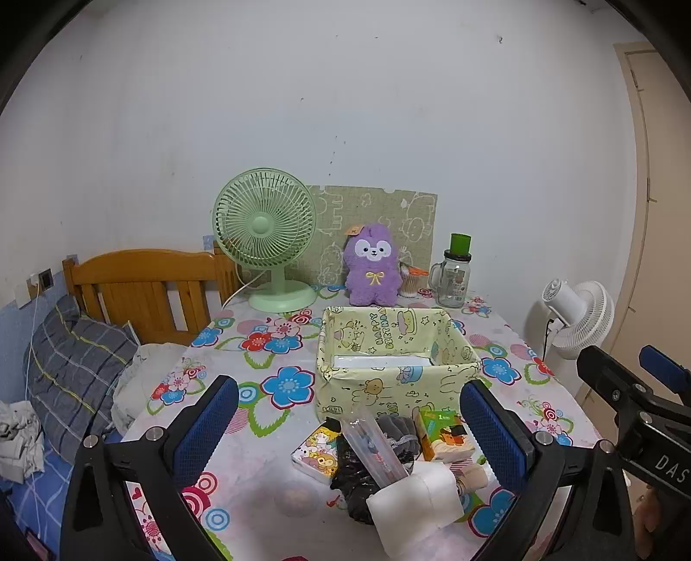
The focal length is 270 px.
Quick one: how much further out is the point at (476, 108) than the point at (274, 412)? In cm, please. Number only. 23.0
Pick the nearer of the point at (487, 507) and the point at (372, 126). point at (487, 507)
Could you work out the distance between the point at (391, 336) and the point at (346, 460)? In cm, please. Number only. 22.8
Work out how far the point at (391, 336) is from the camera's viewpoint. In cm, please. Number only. 42.2
